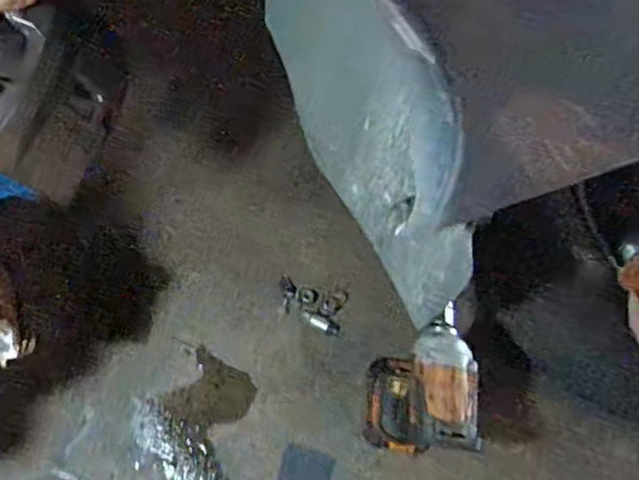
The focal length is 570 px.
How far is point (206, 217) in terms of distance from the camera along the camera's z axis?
0.941 meters

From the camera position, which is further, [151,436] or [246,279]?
[246,279]

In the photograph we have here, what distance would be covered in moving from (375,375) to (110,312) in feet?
1.331

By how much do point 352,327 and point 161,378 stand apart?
29.9cm

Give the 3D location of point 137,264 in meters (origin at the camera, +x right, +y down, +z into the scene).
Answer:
(-0.296, 0.041, 0.896)

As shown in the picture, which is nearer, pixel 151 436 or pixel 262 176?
pixel 151 436

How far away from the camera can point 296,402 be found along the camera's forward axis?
0.886 m

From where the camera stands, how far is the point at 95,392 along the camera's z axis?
32.38 inches

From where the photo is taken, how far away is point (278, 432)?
85.9 cm

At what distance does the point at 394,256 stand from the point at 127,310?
49.3 cm

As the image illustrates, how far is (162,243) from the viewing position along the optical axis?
0.915 metres

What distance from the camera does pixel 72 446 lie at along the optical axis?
0.791 metres

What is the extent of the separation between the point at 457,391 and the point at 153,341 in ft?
1.485

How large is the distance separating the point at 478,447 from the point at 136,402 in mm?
466

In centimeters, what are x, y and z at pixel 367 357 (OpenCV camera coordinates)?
(6.4, 17.2, 89.5)

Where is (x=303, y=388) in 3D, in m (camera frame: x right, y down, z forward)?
(-0.030, 0.221, 0.894)

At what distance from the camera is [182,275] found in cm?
91.5

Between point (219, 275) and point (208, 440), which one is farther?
point (219, 275)

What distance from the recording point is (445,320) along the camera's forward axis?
0.705 meters

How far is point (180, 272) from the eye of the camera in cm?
91.6

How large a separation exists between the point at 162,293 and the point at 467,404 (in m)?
0.474
